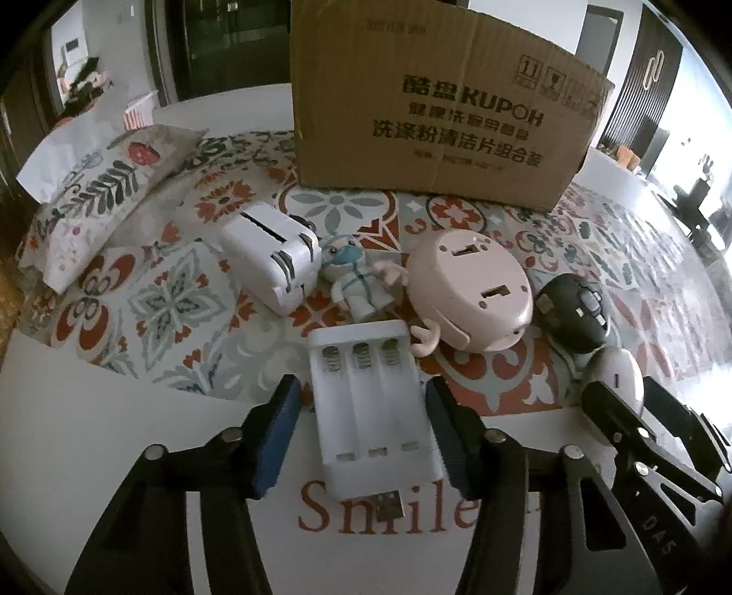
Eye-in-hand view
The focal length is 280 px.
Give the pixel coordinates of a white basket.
I don't see the white basket anywhere in the frame.

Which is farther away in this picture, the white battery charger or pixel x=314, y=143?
Pixel x=314, y=143.

